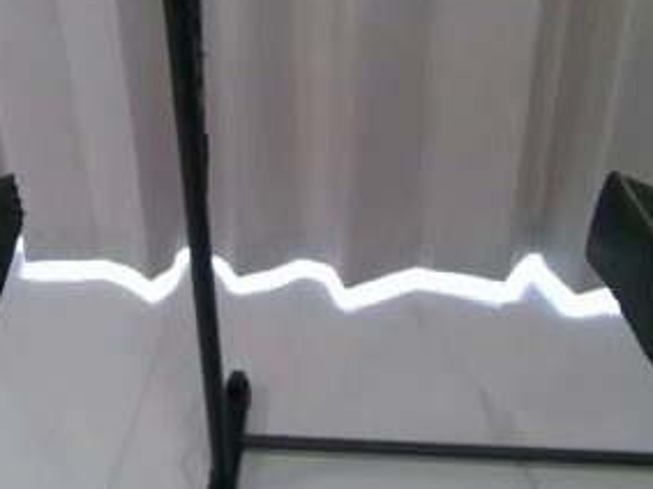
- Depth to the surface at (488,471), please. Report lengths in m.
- 1.029 m.
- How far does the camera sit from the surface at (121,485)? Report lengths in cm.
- 97.3 cm.
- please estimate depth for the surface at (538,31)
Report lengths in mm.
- 1090 mm.
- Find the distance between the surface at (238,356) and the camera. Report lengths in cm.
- 118.7 cm.
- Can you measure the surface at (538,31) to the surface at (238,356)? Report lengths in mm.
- 658 mm.
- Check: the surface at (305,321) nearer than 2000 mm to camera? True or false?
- True.
